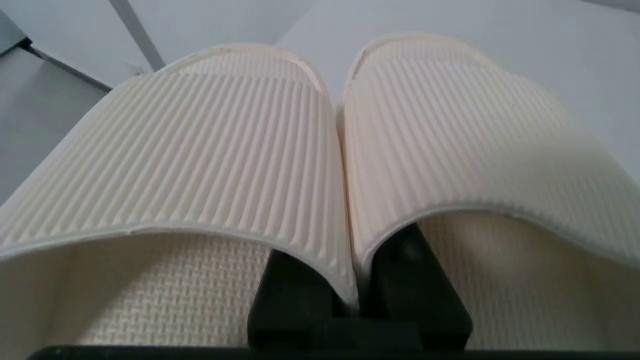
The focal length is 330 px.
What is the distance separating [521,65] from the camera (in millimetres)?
316

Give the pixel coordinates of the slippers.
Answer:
[229,150]

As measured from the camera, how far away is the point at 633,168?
247 mm
